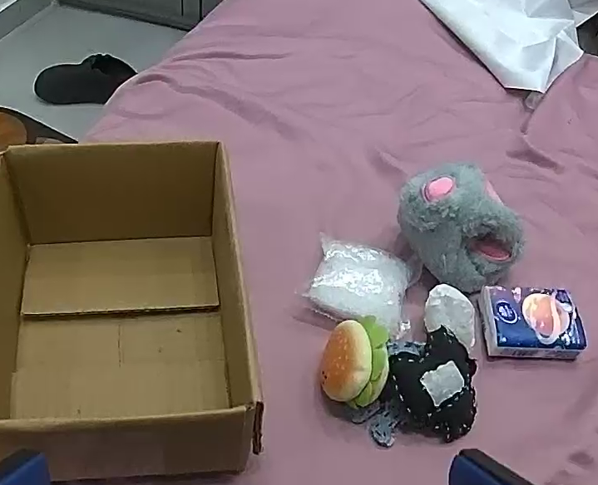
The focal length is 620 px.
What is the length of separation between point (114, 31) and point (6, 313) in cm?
130.6

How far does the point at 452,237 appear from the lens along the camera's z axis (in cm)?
40.3

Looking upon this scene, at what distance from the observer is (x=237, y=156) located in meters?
0.512

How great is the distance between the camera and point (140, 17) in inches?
60.06

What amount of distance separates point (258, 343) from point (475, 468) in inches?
11.42

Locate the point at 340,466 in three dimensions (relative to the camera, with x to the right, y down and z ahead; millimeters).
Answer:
(26, 132, 352)

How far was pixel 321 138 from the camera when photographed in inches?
20.66

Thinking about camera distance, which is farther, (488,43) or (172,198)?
(488,43)

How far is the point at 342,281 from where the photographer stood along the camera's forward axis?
41.3 centimetres

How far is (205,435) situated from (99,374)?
11.6cm

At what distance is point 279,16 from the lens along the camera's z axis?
0.676 metres

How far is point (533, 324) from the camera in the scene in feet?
1.296

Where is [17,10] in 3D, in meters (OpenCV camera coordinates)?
(-0.736, -0.642, 1.456)

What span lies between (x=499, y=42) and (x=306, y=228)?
0.373 m

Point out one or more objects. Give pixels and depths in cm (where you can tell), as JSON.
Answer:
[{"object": "clear plastic bag", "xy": [358, 281]}, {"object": "burger plush", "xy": [350, 368], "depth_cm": 35.1}, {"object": "blue tissue pack", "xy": [533, 322], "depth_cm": 39.5}, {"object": "empty open cardboard box", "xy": [109, 318], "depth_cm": 39.7}]

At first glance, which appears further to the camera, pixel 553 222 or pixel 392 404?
pixel 553 222

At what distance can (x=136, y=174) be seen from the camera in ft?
1.313

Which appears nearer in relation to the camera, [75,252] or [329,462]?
[329,462]
